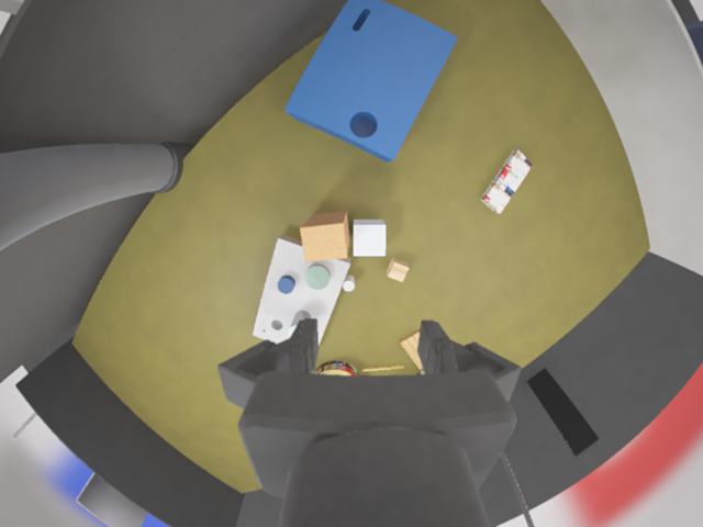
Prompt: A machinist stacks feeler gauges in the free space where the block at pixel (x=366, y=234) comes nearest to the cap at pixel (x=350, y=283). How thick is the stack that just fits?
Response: ~4.4 centimeters.

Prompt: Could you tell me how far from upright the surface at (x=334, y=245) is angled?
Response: ~90°.

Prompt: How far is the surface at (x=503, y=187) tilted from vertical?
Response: ~90°.

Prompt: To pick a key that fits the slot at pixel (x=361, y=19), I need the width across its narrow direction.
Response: ~1.0 centimeters.

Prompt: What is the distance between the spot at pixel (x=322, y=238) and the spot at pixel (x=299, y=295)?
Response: ~13.9 centimeters.

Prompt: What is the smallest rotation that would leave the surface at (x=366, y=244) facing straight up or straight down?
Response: ~0°.

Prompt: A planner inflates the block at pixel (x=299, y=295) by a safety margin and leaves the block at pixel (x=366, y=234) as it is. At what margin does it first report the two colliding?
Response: ~1.7 centimeters.

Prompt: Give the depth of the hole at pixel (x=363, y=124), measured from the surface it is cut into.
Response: ~2.7 centimeters.

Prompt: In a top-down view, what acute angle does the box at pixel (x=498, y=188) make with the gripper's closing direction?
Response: ~57°.

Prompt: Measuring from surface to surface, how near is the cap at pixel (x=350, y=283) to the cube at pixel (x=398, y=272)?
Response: ~5.2 centimeters.

